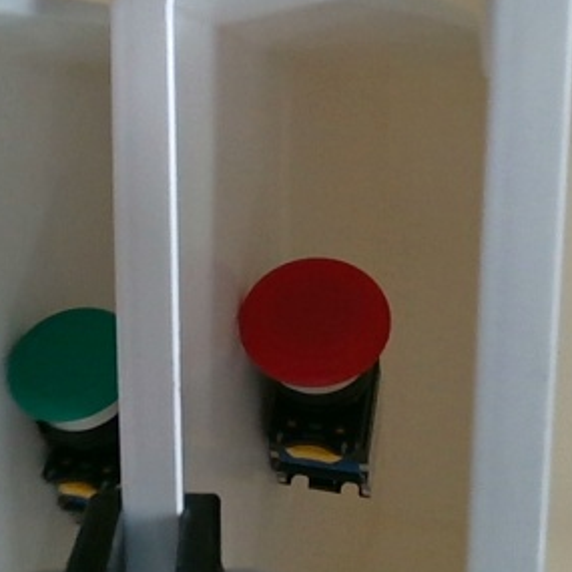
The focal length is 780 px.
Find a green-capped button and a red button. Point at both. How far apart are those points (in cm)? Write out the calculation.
Green-capped button: at (61, 372), depth ≈ 21.7 cm
Red button: at (314, 322), depth ≈ 20.1 cm
Difference in the image plane ≈ 7.0 cm
Depth difference = 21.7 − 20.1 = 1.6 cm
Distance = √(difference in the image plane² + depth difference²) = √(7.0² + 1.6²) = 7.2 cm
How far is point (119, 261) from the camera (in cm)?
14.6
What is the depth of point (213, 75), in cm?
16.9
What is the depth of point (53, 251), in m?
0.240
